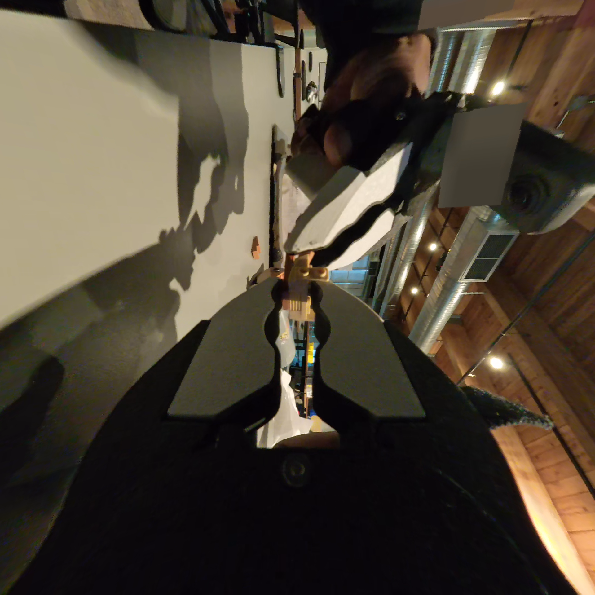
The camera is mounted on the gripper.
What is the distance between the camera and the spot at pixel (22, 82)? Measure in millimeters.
67

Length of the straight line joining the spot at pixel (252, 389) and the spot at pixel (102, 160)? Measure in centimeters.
10.0

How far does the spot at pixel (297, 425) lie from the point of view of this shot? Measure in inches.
18.9

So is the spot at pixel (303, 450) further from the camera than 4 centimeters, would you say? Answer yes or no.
Yes.

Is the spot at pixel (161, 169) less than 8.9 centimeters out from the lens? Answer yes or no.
No.

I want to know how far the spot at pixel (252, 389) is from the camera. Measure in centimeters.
6.9

